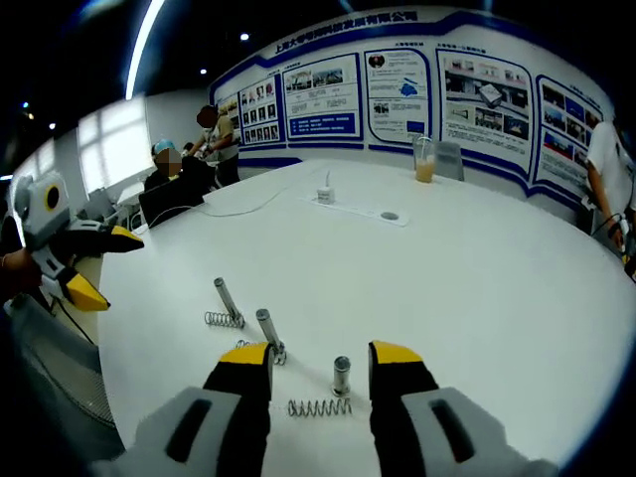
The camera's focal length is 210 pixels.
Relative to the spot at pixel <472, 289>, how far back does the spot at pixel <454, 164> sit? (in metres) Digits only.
1.064

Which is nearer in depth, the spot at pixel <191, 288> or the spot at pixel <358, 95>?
spot at pixel <191, 288>

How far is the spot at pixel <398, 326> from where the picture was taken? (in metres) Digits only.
0.208

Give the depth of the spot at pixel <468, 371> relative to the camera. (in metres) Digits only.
0.142

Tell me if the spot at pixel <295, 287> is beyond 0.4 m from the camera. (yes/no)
no

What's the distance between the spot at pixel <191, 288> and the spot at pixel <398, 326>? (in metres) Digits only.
0.296

